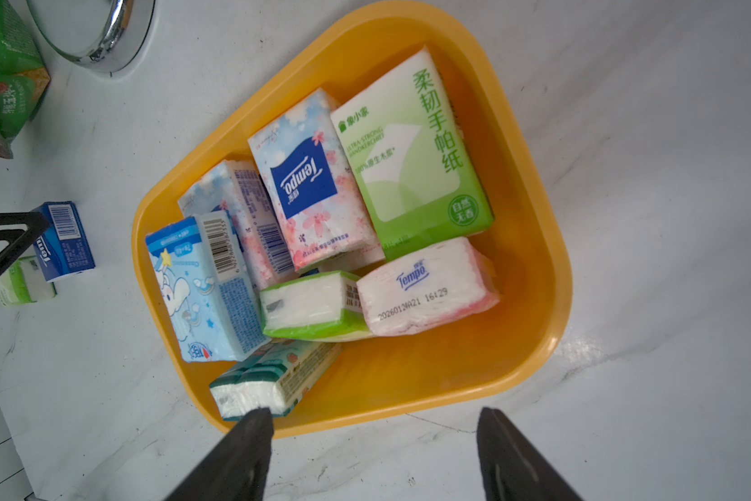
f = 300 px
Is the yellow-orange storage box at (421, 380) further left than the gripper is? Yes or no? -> No.
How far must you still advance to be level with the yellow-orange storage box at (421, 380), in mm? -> 51 mm forward.
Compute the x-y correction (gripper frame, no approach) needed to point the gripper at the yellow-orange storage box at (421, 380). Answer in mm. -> 23 mm right; 38 mm down.
